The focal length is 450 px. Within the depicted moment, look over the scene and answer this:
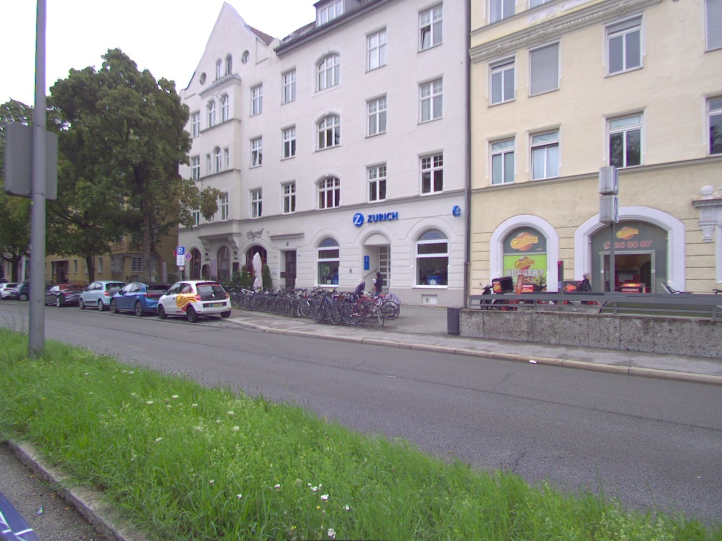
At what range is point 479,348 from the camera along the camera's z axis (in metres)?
10.1

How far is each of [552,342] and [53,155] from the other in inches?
403

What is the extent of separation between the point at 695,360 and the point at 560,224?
1050 cm

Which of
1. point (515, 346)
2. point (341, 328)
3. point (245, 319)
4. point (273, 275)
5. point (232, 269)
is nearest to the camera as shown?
point (515, 346)

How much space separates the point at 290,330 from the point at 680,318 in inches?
385

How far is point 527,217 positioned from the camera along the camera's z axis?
1890cm

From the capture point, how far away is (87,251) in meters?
29.3

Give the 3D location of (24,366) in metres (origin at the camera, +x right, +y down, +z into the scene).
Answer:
(-4.31, 1.20, 5.61)

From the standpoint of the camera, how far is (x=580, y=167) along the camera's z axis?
1774 cm

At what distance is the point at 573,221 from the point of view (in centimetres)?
1784

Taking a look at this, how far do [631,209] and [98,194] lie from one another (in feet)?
81.6

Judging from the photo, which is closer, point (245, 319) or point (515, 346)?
point (515, 346)

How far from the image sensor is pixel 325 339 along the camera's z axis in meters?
12.3

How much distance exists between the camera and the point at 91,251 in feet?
100

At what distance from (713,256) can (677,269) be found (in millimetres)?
1044

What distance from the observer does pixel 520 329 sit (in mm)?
10720

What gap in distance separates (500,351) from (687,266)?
10074mm

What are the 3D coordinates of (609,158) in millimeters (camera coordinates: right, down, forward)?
(9334, -4104, 17321)

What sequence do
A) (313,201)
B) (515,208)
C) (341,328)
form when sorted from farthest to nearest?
1. (313,201)
2. (515,208)
3. (341,328)

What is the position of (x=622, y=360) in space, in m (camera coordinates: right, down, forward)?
(4.79, 1.61, 8.46)

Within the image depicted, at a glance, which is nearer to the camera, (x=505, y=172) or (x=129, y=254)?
(x=505, y=172)

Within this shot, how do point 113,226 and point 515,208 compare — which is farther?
point 113,226

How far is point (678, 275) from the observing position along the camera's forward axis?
620 inches
